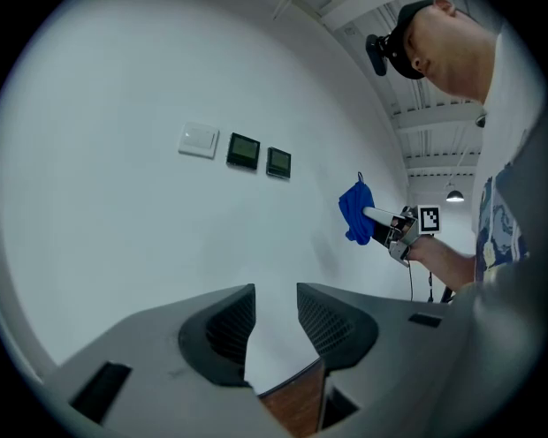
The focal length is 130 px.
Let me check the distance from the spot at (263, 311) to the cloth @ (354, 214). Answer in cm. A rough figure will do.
Straight line: 42 centimetres.

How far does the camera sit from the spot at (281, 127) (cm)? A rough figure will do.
The depth is 41 centimetres.

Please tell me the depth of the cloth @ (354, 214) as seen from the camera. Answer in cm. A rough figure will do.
About 30 centimetres from the camera.

